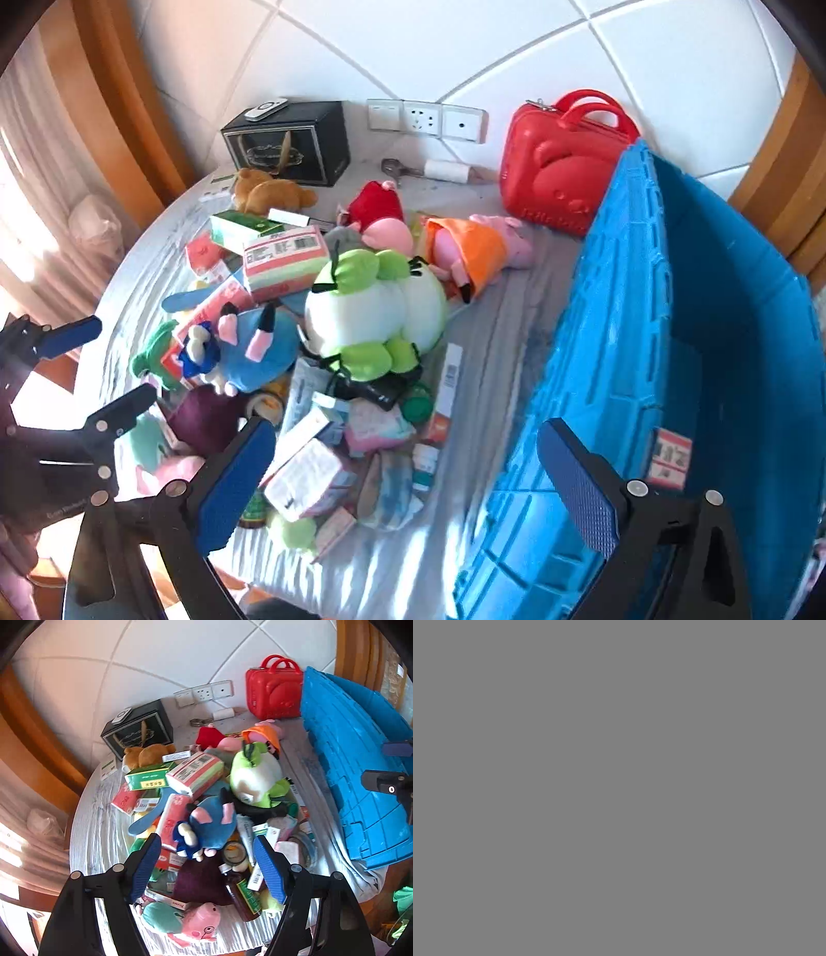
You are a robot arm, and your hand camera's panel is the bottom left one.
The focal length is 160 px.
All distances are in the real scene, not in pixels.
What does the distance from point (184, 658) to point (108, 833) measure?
0.719 m

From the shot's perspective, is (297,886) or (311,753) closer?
(297,886)

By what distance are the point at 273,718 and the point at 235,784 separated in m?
0.467

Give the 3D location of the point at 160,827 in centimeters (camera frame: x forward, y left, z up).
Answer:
(31.3, 9.5, -6.6)

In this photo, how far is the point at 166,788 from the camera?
43.9cm

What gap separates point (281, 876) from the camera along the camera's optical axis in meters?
0.070

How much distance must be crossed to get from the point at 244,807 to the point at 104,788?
2.016ft

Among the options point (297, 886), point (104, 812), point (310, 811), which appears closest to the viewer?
point (297, 886)

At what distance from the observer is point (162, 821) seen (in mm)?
320

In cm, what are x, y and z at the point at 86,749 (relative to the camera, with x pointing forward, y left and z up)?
(64.8, 64.2, 24.6)

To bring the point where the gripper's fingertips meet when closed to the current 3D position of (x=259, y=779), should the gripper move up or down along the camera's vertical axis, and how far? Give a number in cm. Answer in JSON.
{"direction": "up", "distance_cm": 6.5}

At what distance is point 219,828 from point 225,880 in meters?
0.123

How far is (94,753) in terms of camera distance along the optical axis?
68.8cm

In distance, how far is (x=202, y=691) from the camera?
0.577 m

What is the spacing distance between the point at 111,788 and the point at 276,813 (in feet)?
2.077

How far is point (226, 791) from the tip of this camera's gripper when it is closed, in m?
0.175

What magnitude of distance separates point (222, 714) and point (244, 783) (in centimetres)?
49.0

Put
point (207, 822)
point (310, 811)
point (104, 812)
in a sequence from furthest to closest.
point (104, 812) > point (310, 811) > point (207, 822)

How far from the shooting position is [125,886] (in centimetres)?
6.5

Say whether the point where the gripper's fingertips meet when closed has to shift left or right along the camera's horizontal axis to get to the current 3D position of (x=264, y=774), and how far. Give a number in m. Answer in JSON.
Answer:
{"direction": "right", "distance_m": 0.113}

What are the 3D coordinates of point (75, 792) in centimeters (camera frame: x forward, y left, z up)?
(70.1, 76.7, 2.0)

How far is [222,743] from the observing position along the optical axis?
1.525 ft

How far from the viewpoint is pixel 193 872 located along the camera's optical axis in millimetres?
306

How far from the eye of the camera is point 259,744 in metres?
0.329

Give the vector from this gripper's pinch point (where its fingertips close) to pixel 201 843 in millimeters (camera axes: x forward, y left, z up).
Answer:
(153, 8, -52)

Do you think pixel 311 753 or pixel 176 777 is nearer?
pixel 176 777

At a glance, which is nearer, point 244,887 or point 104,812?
point 244,887
